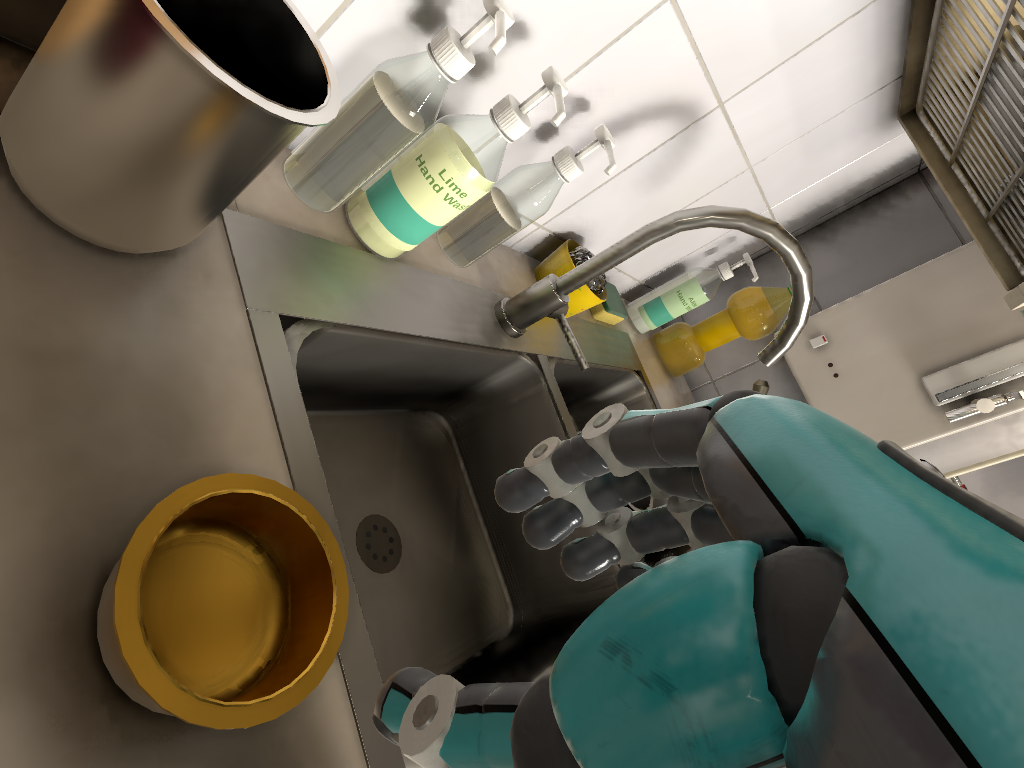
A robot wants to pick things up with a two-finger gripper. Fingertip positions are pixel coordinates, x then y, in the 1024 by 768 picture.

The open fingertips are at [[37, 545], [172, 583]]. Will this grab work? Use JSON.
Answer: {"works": true}

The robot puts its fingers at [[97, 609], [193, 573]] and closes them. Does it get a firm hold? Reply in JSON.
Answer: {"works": false, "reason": "too_narrow"}

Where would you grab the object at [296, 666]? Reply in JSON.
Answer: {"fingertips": [[168, 476], [192, 546]]}

